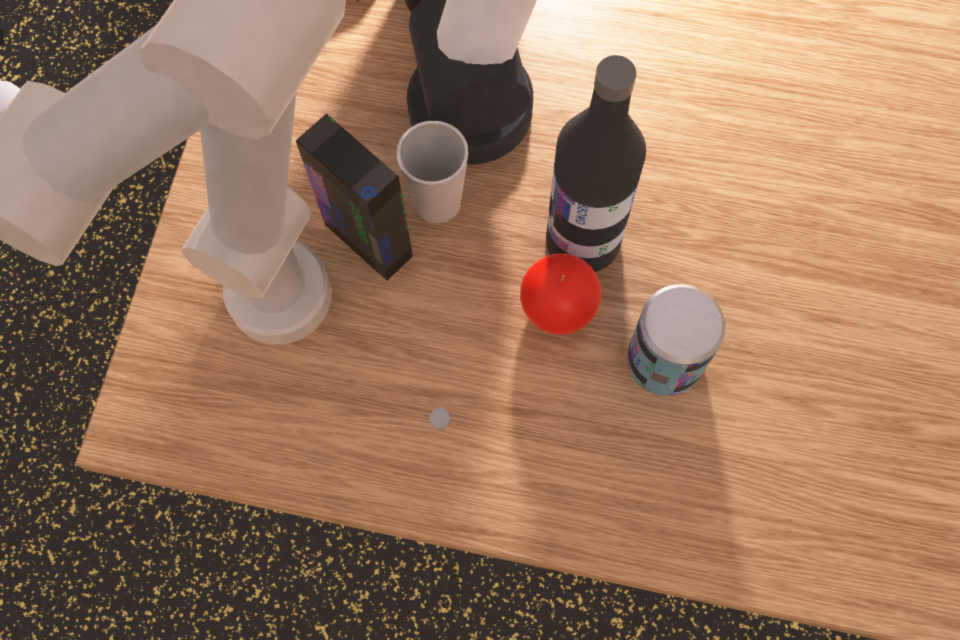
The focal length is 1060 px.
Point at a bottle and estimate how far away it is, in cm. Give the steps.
Pixel: (597, 170)
Opposite edges: (556, 149), (641, 172)
Apparent size = sqrt((641 - 556)^2 + (172 - 149)^2) = 88 px
Actual size ≈ 7.3 cm
Distance from the camera = focal length * actual size / apparent size = 1060 * 7.3 / 88 = 87.9 cm
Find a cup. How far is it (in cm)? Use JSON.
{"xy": [434, 161], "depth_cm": 105.1}
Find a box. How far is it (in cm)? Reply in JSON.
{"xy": [357, 196], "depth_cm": 89.6}
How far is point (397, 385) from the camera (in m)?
1.018
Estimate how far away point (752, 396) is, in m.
1.010
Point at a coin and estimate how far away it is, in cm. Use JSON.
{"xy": [439, 418], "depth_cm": 100.4}
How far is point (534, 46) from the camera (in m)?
1.145
